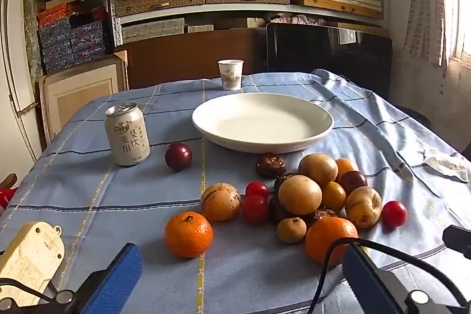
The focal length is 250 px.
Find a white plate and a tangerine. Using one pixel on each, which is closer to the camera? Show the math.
White plate: at (248, 122), depth ≈ 47.2 cm
Tangerine: at (188, 230), depth ≈ 21.4 cm
Compare the depths: 21.4 < 47.2
Closer: tangerine
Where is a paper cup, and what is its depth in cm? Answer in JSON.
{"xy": [230, 68], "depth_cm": 64.1}
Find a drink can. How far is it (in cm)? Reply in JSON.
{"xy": [124, 124], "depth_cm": 32.6}
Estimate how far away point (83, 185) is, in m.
0.33
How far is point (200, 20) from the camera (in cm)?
133.3
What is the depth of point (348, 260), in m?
0.10
